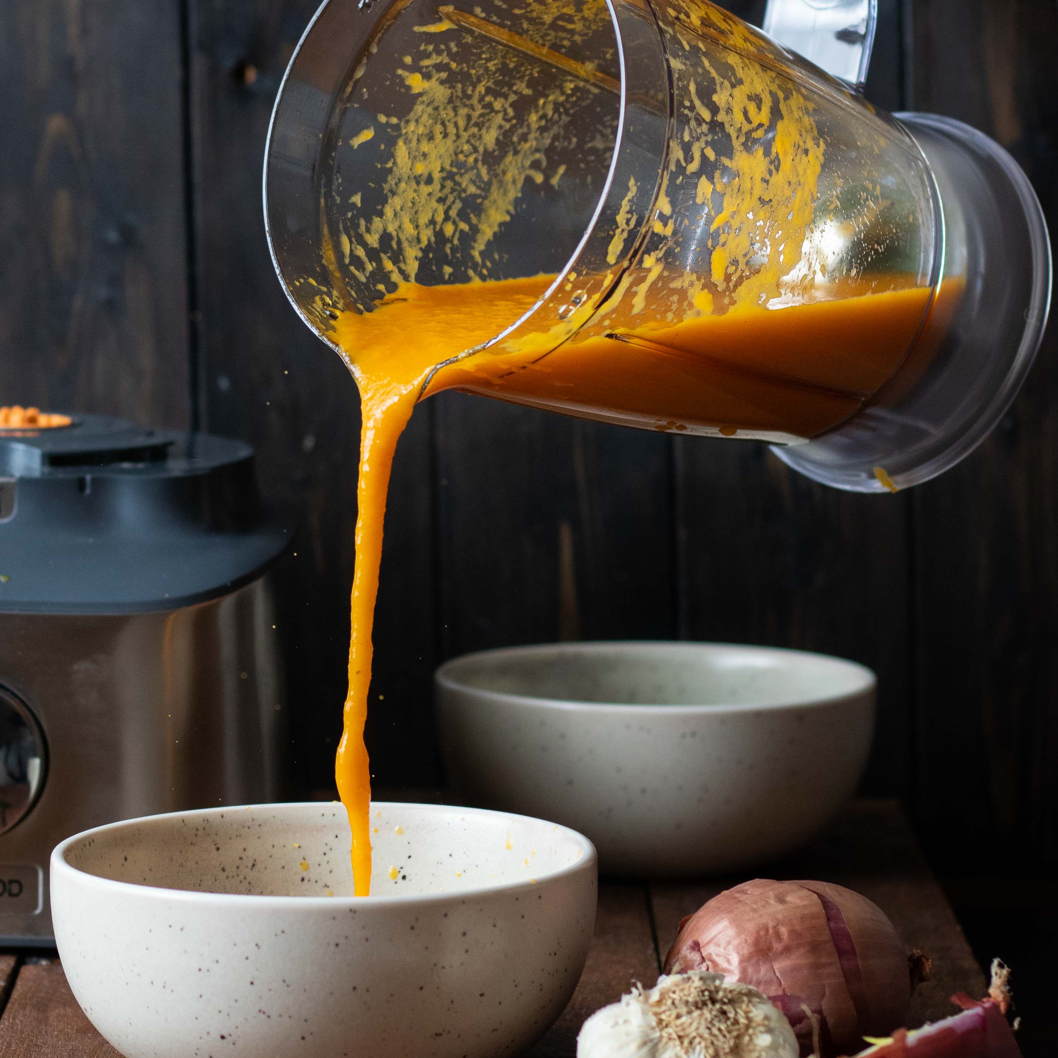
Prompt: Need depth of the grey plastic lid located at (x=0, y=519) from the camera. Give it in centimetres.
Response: Around 106.9 centimetres.

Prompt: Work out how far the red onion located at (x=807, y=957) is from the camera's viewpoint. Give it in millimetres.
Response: Depth: 887 millimetres.

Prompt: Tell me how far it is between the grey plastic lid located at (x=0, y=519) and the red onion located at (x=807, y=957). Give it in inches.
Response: Somewhere around 13.5 inches.

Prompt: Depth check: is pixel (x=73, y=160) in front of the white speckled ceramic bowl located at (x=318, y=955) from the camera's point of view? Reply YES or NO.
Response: NO

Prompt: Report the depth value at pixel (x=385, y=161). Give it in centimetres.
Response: Estimated at 99.1 centimetres.

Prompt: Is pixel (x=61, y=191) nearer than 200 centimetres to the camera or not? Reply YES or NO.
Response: YES

